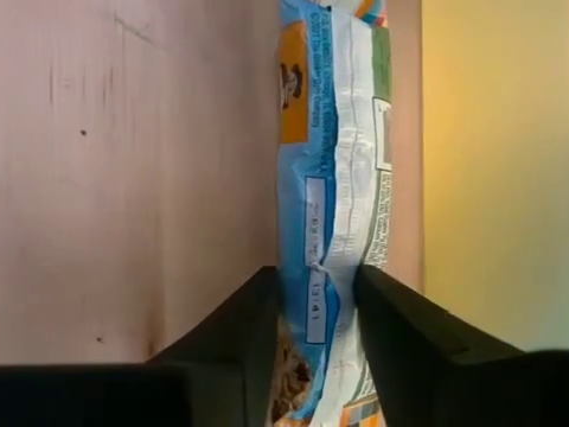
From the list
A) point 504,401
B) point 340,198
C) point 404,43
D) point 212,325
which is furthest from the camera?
point 404,43

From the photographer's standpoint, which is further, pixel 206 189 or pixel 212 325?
pixel 206 189

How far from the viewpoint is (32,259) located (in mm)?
98

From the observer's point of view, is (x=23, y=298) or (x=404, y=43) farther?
(x=404, y=43)

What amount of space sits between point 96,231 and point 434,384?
8.8cm

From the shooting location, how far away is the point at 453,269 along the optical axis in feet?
0.42

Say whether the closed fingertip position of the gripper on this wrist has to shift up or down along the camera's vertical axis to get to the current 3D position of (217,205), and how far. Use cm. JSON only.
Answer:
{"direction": "up", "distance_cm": 2.1}

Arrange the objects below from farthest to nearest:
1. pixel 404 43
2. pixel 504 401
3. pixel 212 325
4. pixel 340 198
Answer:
pixel 404 43
pixel 340 198
pixel 212 325
pixel 504 401

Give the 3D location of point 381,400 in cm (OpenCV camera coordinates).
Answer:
(2.2, 4.2, 8.5)

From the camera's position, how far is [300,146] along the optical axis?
0.09m

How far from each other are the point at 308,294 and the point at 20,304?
2.91 inches

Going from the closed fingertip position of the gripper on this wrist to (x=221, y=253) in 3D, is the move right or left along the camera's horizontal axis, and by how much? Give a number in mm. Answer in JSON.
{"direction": "left", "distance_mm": 27}

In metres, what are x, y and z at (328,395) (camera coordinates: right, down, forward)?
(0.011, 0.044, 0.094)

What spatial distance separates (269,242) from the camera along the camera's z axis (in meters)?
0.11

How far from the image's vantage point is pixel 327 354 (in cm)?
9.3

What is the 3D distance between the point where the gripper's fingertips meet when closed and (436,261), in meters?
0.04

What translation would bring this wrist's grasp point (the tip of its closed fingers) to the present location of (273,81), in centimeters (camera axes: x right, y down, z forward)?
(-1.3, -5.8, 0.6)

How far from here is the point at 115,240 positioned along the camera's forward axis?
0.10 meters

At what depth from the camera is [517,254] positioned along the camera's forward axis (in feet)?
0.44

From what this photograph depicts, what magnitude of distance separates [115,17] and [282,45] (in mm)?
49

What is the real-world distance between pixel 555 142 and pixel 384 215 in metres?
0.09

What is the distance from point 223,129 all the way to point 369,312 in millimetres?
64

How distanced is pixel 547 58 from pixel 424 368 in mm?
136

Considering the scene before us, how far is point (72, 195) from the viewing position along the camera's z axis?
101 millimetres

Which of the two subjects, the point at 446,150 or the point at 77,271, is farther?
the point at 446,150

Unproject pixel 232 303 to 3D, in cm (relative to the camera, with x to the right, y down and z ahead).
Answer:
(-1.1, 1.9, 7.9)

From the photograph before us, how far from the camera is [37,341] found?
98 mm
